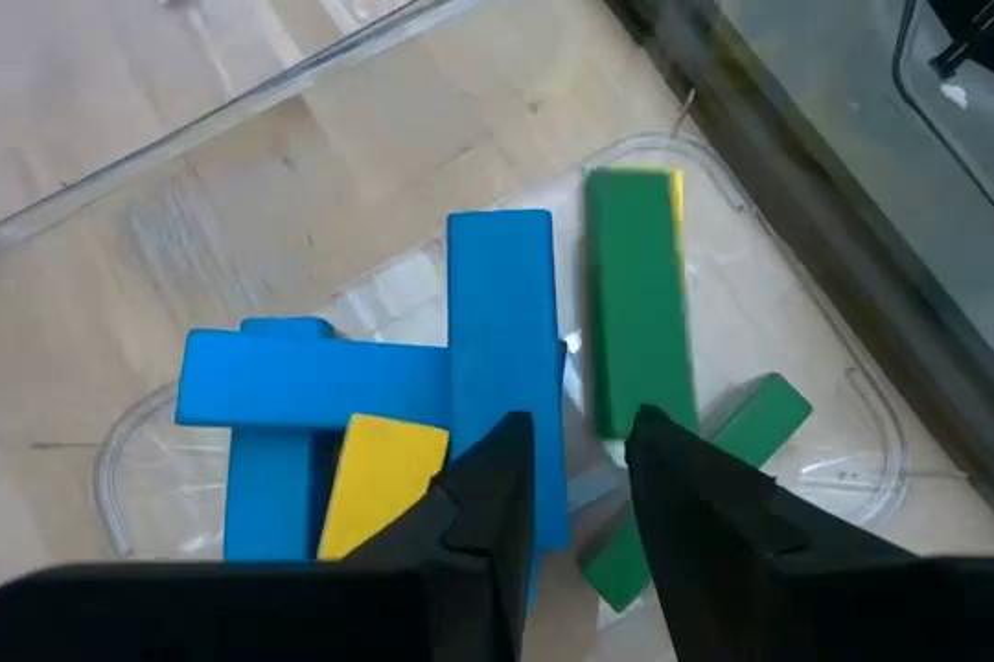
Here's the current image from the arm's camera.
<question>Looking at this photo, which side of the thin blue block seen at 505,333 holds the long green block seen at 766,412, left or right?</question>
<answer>Right</answer>
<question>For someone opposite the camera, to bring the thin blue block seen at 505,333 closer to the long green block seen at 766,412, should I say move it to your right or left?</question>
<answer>Left</answer>
